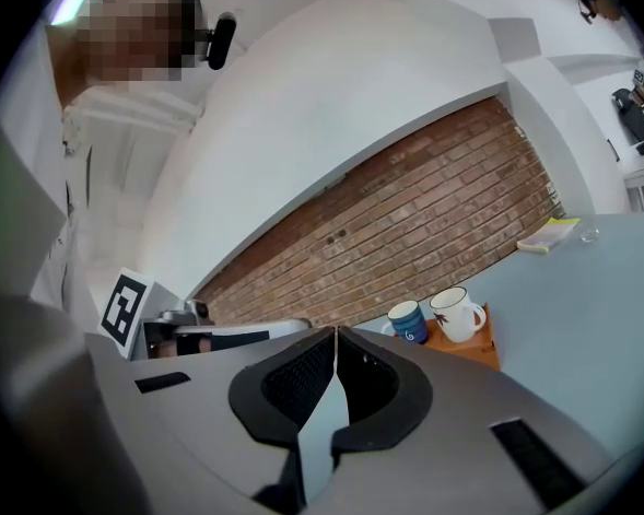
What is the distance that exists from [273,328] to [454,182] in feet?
2.631

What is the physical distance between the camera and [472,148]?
1.515 feet

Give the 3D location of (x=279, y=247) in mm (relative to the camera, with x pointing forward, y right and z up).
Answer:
(934, -243, 55)

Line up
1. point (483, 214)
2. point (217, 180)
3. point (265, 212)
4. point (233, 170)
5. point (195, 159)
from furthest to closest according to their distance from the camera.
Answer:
point (195, 159) > point (217, 180) > point (233, 170) > point (265, 212) > point (483, 214)

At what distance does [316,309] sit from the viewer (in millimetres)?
885

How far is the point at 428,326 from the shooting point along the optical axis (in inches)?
14.05

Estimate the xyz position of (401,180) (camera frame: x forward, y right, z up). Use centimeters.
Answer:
(62.3, 34.1, 32.9)

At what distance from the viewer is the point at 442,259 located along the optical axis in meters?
0.596

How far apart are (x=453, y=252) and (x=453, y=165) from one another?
0.372 meters

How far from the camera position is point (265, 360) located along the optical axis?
6.9 cm

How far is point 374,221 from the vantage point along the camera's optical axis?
699 millimetres

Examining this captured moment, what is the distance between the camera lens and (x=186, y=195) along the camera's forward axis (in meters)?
1.125

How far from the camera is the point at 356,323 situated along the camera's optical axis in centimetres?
79.6

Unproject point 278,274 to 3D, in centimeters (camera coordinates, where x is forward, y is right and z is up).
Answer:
(96.4, -25.7, -10.4)

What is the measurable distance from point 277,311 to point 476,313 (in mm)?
991

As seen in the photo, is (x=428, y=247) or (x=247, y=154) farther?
(x=247, y=154)

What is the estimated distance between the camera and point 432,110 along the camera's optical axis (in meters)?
0.412

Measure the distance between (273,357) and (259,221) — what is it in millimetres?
809

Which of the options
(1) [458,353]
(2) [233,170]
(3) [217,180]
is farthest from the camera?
(3) [217,180]

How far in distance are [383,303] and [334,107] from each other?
913 mm

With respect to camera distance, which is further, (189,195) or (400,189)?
(189,195)

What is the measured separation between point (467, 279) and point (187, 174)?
6.558 feet
